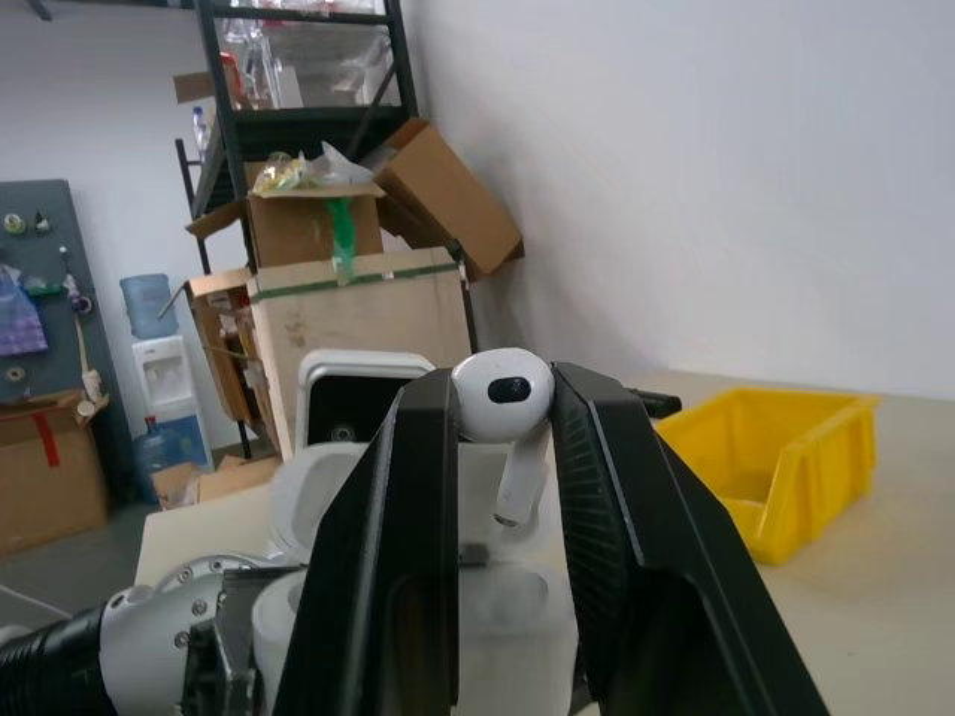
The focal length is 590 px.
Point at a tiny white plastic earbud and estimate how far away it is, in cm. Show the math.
Position in the image: (502, 399)
Opposite edges: (498, 350), (524, 523)
Size in the image = √((524 - 498)² + (523 - 350)²) = 175 px
Real size ≈ 3.1 cm
Distance = focal length · real size / size in the image = 590 · 3.1 / 175 = 10.5 cm
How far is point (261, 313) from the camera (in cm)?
110.4
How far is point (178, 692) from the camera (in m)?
0.223
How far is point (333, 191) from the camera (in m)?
1.071
